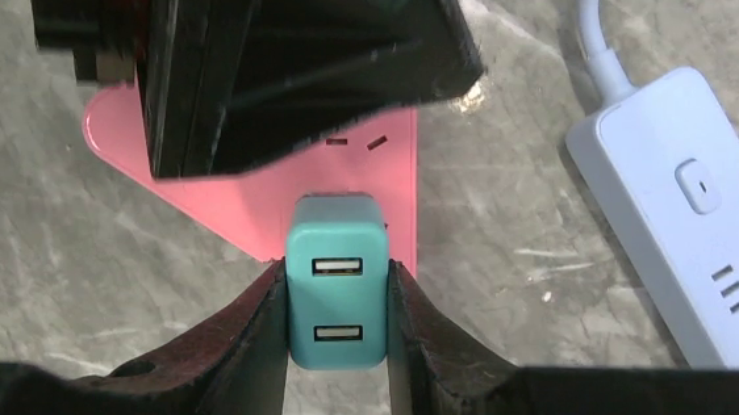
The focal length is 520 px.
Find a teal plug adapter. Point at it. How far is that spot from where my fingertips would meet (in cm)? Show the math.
Where the fingertips would meet: pixel (338, 274), depth ≈ 14.9 cm
Teal plug adapter: pixel (337, 244), depth ≈ 13.4 cm
Forward = object depth − fingertip depth = 13.4 − 14.9 = -1.5 cm
Right of the fingertips ≈ 0.0 cm
Down from the fingertips ≈ -0.9 cm
Straight-line distance = √(forward² + right² + down²) = √((-1.5)² + 0.0² + (-0.9)²) = 1.7 cm
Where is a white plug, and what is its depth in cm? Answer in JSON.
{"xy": [667, 167], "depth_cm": 17.2}
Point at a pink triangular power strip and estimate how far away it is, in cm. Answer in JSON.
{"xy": [249, 206], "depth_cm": 18.0}
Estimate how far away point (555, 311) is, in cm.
21.2
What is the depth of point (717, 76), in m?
0.196
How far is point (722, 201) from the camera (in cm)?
17.2
